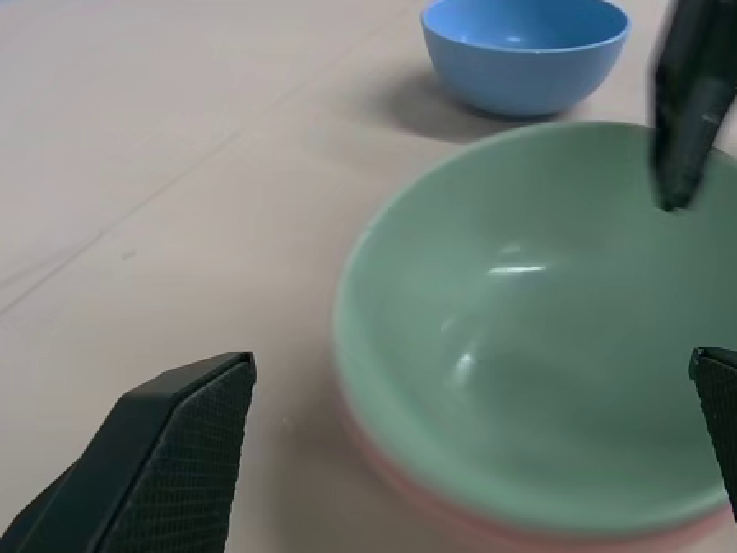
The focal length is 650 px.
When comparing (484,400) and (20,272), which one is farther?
(20,272)

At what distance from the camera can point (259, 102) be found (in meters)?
0.472

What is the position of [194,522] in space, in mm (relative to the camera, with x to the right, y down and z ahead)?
(-20, 29, 76)

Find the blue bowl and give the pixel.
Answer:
(522,48)

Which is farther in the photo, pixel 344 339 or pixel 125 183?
pixel 125 183

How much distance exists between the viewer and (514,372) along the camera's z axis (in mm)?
221

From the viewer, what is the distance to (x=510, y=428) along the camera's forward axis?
0.672 ft

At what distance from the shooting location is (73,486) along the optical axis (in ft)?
0.212

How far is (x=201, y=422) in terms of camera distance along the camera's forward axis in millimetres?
80

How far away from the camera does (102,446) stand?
7.0 cm

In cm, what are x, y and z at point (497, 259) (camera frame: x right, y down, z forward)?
(4.8, -0.6, 23.9)

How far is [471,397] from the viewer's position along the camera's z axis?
0.215 meters

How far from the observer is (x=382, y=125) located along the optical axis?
1.397ft

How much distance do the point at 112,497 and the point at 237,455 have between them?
0.033 m

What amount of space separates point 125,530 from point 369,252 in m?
0.150

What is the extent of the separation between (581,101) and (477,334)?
266mm

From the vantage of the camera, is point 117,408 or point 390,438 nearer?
point 117,408

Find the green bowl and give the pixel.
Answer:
(588,353)
